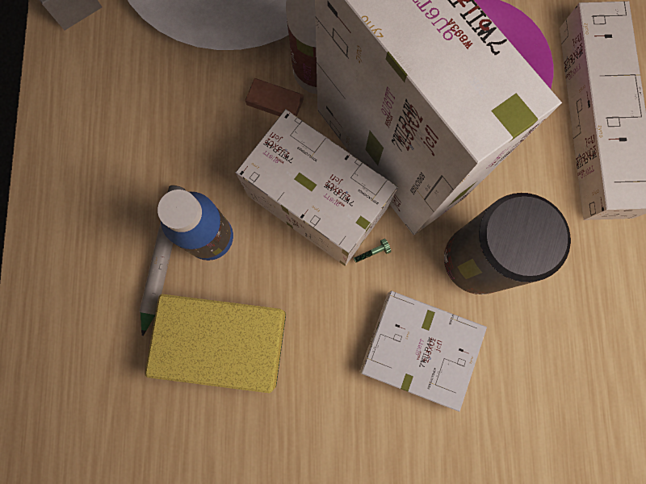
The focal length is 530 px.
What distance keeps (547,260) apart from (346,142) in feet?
0.708

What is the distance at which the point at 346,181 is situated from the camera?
43.1 centimetres

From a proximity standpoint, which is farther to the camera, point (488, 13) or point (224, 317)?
point (488, 13)

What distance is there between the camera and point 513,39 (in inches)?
20.74

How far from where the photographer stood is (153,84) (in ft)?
1.735

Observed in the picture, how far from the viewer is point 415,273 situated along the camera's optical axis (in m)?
0.495

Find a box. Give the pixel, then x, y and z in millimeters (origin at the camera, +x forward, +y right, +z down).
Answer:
[606, 109], at (478, 257, -120)

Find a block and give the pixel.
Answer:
[273, 98]

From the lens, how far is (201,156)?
51.6cm

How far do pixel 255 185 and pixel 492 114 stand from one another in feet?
0.664

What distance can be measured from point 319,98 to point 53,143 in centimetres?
26.5

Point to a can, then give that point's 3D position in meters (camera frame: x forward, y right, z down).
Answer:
[509,245], at (0.376, 0.133, 0.003)

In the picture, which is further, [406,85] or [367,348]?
[367,348]

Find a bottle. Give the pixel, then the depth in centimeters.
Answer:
(195, 224), 40.0 centimeters

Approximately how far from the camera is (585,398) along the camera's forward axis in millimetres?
475

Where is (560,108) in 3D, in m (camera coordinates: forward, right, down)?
(0.524, 0.236, -0.133)

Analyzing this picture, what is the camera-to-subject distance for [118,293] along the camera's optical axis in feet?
1.614

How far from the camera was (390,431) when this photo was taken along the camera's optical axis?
47.0cm

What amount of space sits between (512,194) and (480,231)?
36 mm

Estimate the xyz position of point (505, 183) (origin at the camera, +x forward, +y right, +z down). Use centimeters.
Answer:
(51.0, 17.7, -5.7)

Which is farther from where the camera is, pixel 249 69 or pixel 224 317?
pixel 249 69
